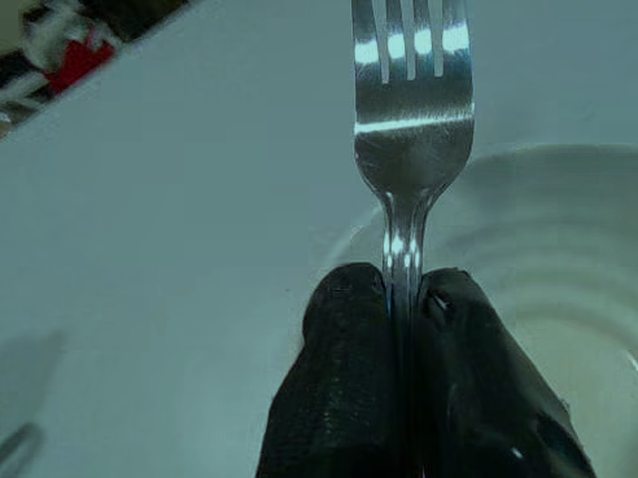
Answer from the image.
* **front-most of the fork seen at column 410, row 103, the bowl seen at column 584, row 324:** fork
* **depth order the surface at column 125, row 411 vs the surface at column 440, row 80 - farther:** surface at column 125, row 411
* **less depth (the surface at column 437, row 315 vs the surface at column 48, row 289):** surface at column 437, row 315
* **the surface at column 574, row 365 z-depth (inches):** 7.0
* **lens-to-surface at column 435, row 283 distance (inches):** 3.4
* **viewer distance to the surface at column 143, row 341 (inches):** 12.0
